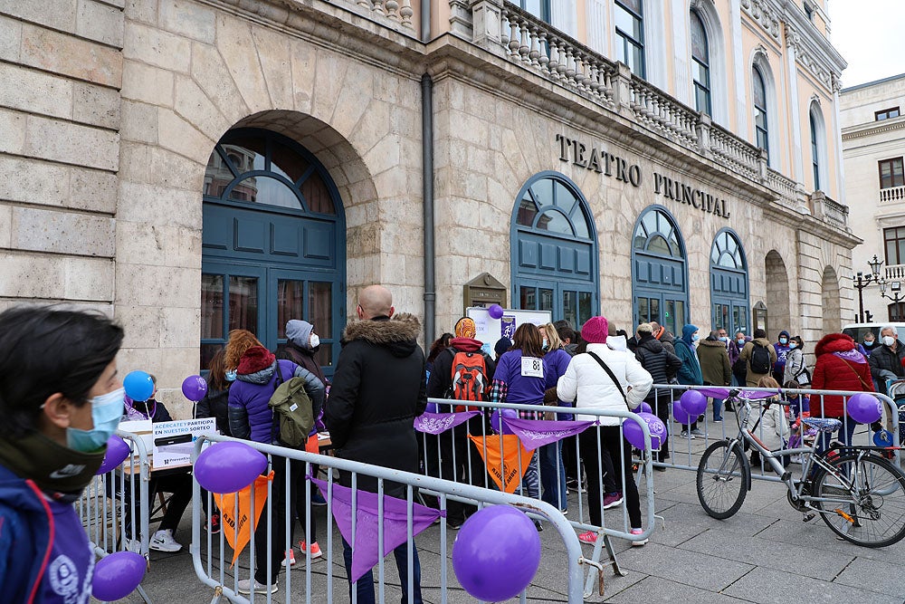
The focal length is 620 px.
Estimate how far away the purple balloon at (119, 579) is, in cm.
249.4
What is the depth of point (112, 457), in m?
3.53
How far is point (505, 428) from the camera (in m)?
5.64
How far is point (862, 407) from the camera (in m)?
5.78
